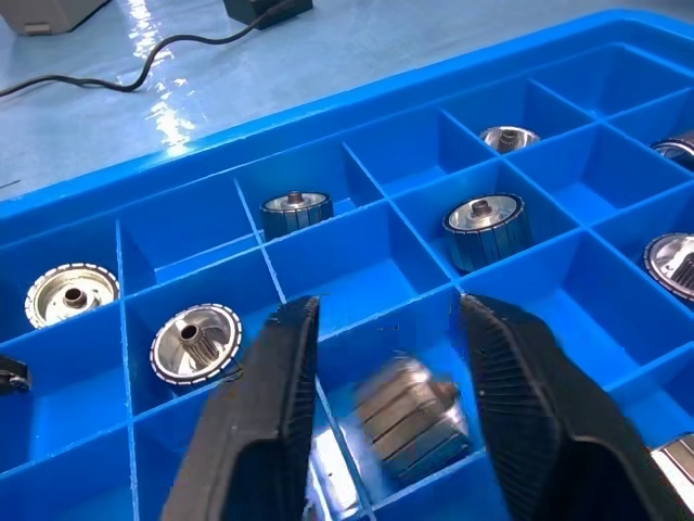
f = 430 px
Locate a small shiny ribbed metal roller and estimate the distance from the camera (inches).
(406,417), 5 in
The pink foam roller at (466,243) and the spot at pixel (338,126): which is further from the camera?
I can't see the pink foam roller here.
